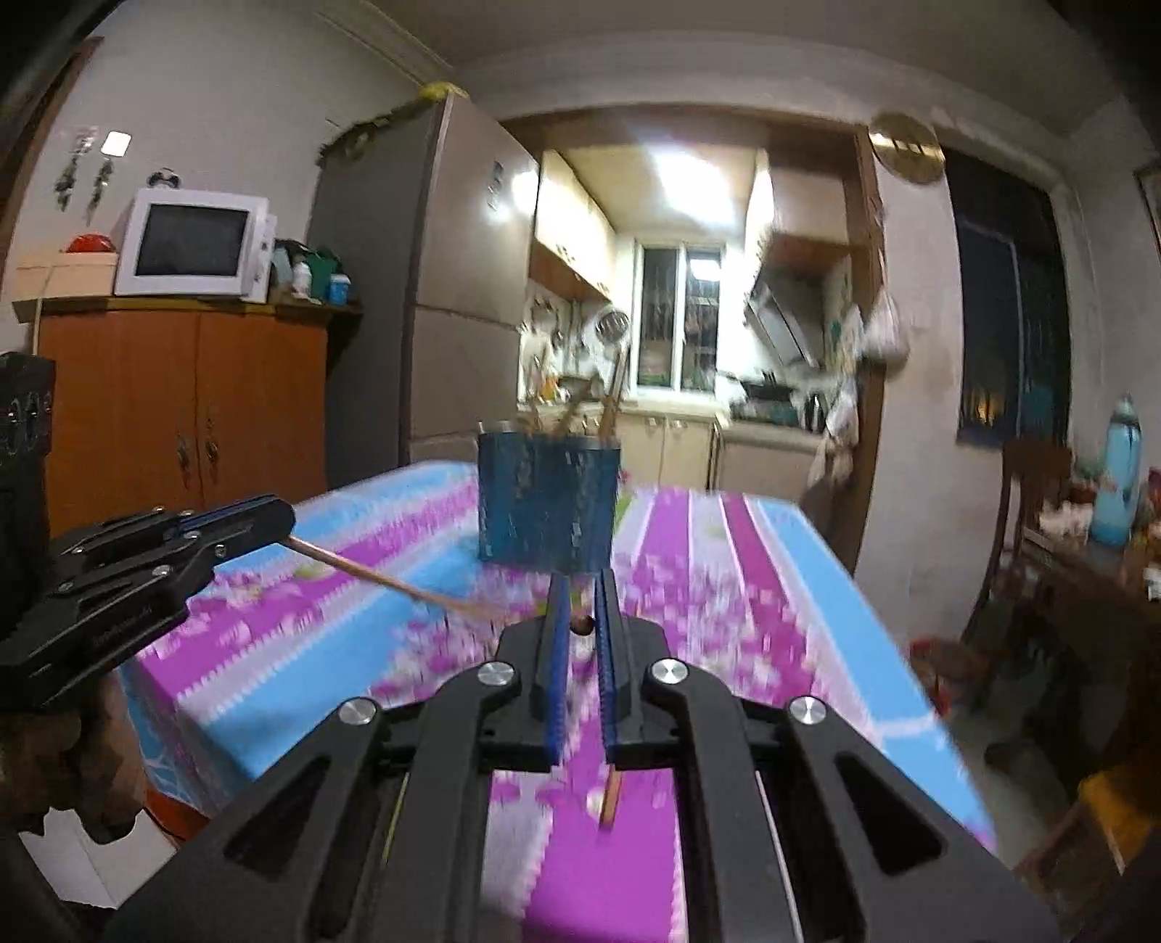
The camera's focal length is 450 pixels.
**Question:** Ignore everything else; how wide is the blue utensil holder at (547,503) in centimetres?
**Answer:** 13.8

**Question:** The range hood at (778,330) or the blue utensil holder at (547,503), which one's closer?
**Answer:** blue utensil holder

